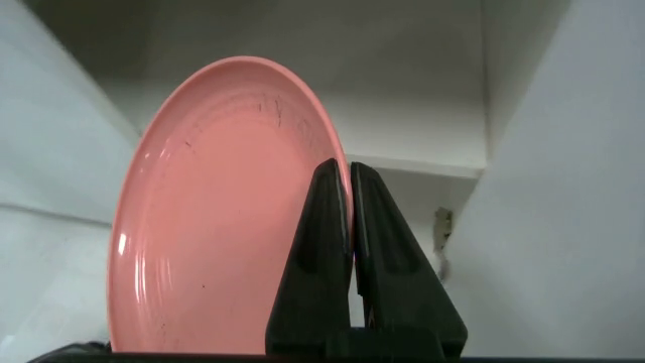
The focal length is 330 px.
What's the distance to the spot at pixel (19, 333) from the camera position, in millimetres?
712
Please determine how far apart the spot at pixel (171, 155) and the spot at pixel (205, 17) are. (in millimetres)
422
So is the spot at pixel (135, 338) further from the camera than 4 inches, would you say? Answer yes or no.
yes
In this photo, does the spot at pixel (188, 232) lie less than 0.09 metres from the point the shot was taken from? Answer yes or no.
no
